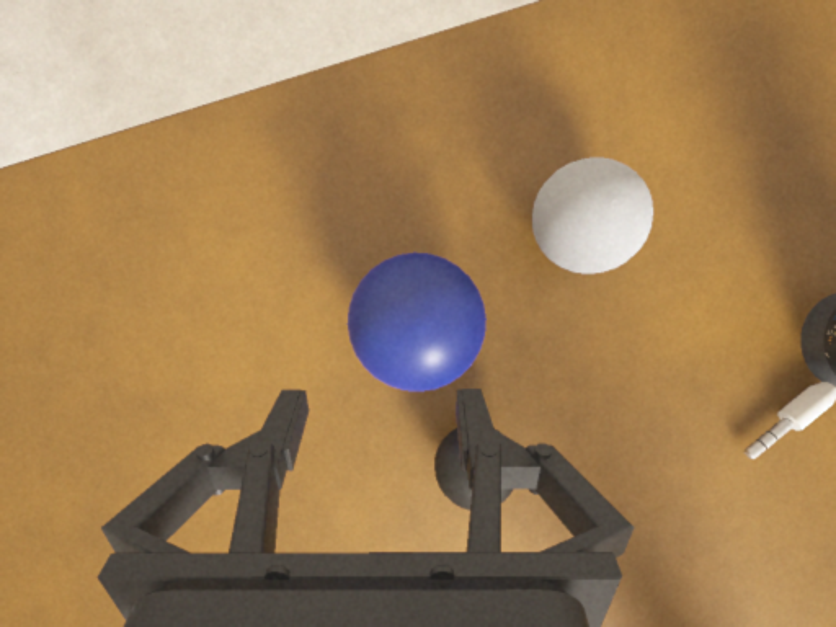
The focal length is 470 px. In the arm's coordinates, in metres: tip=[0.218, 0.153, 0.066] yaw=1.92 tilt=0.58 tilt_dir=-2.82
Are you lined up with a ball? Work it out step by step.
Ball: pixel (417, 322)
Spot straight below the gripper: (388, 378)
Error right in the image ≈ 0.012 m
Error up in the image ≈ 0.025 m
Image right, in the arm's axes = (cos(yaw), sin(yaw)) = (cos(1.92), sin(1.92)) = (-0.342, 0.940)
Image up, in the arm's axes = (-sin(yaw), cos(yaw)) = (-0.940, -0.342)
Move = error right * image right + error up * image up = 0.012 * (-0.342, 0.940) + 0.025 * (-0.940, -0.342) = (-0.028, 0.003) m
New position = tip + move = (0.218, 0.153) + (-0.028, 0.003) = (0.190, 0.156) m
Length of the move = sqrt((-0.028)^2 + 0.003^2) = 0.028 m
Lined up (within 0.02 m)? 0.028 >= 0.02, so no
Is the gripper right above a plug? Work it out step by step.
Plug: pixel (795, 415)
Spot straight below the gripper: (388, 378)
Error right in the image ≈ 0.219 m
Error up in the image ≈ -0.025 m
Image right, in the arm's axes = (cos(yaw), sin(yaw)) = (cos(1.92), sin(1.92)) = (-0.342, 0.940)
Image up, in the arm's axes = (-sin(yaw), cos(yaw)) = (-0.940, -0.342)
Move = error right * image right + error up * image up = 0.219 * (-0.342, 0.940) + (-0.025) * (-0.940, -0.342) = (-0.051, 0.214) m
New position = tip + move = (0.218, 0.153) + (-0.051, 0.214) = (0.167, 0.367) m
Length of the move = sqrt((-0.051)^2 + 0.214^2) = 0.220 m
Lined up (within 0.02 m)? 0.220 >= 0.02, so no
